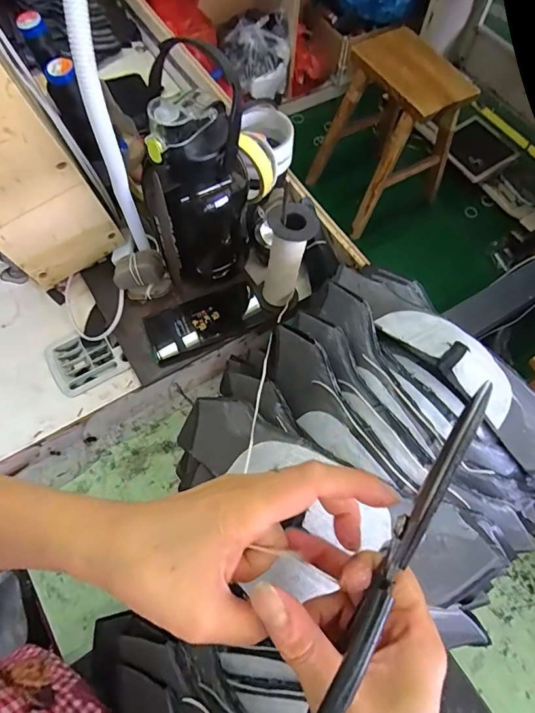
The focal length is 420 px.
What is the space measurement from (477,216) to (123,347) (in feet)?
5.479

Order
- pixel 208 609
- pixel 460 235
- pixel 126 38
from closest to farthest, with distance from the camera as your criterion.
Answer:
pixel 208 609 → pixel 126 38 → pixel 460 235

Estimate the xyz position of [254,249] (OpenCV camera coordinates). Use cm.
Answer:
(-2.0, -16.4, 64.7)

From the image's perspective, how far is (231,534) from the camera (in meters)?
0.194

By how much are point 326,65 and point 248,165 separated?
5.604ft

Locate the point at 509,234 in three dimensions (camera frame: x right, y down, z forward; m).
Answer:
(0.940, -0.473, 1.634)

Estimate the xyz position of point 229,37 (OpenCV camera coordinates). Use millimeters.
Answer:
(-148, -1235, 1631)

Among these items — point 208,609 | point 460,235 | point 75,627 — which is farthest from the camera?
point 460,235

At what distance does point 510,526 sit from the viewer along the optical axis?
1.232ft

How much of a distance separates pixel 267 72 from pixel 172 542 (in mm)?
1905

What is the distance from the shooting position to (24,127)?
0.383 metres

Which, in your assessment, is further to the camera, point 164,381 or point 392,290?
point 164,381

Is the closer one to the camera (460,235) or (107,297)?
(107,297)

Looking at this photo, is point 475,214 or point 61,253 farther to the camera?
point 475,214

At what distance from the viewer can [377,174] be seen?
1447 mm

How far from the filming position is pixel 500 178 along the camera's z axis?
5.903ft

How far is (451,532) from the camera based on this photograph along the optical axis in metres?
0.351

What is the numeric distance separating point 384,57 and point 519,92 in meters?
1.031

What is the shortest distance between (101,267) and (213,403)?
300mm

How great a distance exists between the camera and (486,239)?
166.7 centimetres

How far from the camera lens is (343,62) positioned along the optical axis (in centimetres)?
188.9

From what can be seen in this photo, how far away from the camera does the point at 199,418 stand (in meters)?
0.441

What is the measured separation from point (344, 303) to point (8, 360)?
441 millimetres
